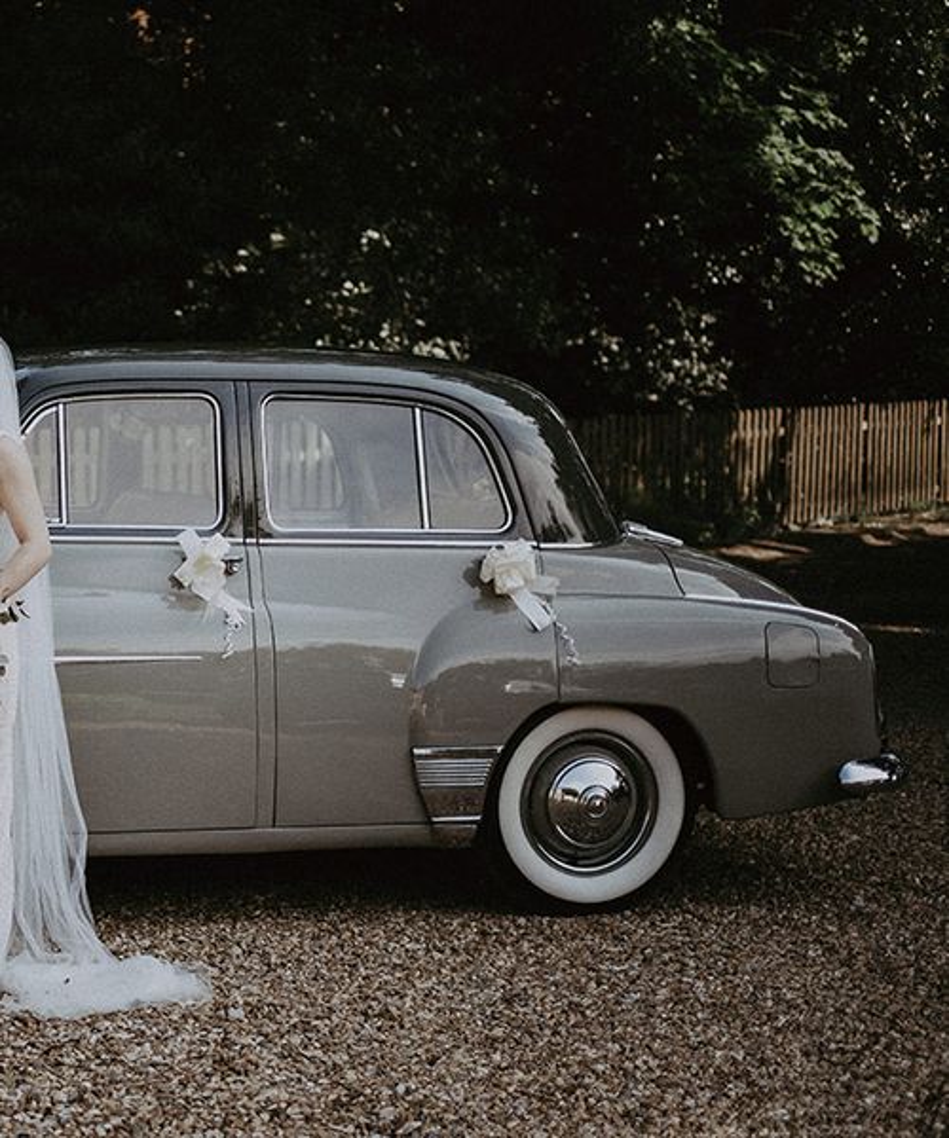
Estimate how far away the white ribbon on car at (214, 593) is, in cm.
592.2
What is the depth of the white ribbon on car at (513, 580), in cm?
612.9
